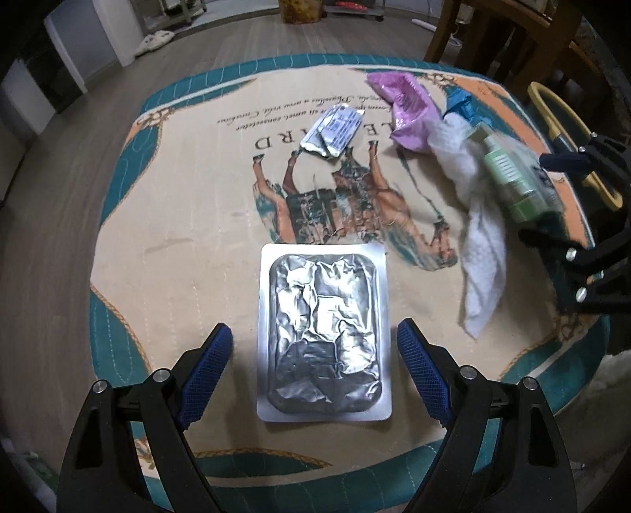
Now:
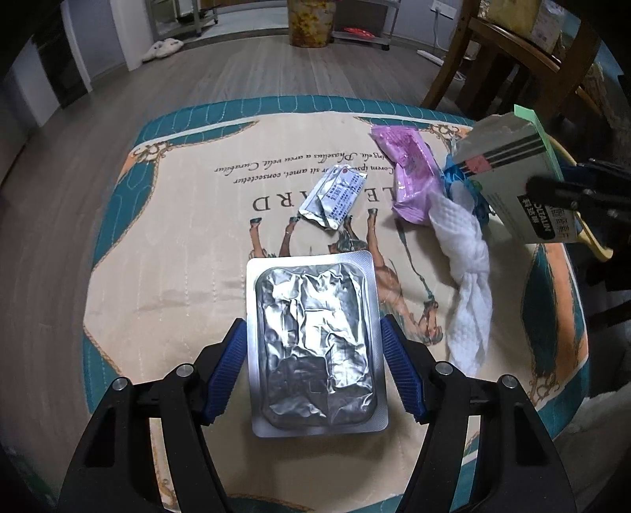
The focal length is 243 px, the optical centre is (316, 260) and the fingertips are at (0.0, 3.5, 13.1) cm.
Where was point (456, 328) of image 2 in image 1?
[470, 248]
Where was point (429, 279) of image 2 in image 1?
[436, 202]
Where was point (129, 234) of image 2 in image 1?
[136, 188]
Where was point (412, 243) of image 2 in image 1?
[415, 170]
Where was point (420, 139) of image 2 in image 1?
[413, 79]
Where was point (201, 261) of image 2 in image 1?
[205, 200]
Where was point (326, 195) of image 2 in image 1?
[326, 128]
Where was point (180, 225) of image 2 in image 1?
[184, 172]
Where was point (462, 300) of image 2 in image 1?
[472, 221]
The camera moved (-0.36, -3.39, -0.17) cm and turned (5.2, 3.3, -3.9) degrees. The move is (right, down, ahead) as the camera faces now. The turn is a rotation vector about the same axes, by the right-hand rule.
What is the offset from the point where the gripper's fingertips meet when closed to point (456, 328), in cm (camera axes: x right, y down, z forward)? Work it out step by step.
Same point in image 1: (470, 248)
Lens distortion: too large to triangulate
Depth by eye ~ 13.8 cm
Right of the camera ~ 9.4 cm
Down from the camera ~ 4.5 cm
Offset = (right, down, depth) - fingertips = (9.4, 4.5, 13.8) - (0.0, 3.5, 13.1) = (9.4, 1.0, 0.7) cm
Would the fingertips close on that exact spot? no
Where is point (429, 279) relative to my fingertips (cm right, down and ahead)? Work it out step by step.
Same point in image 1: (436, 202)
Lens distortion: too large to triangulate
Depth by eye ~ 15.7 cm
Right of the camera ~ 7.9 cm
Down from the camera ~ 1.3 cm
Offset = (right, down, depth) - fingertips = (7.9, 1.3, 15.7) - (0.0, 3.5, 13.1) = (7.9, -2.2, 2.6) cm
Would the fingertips close on that exact spot? no
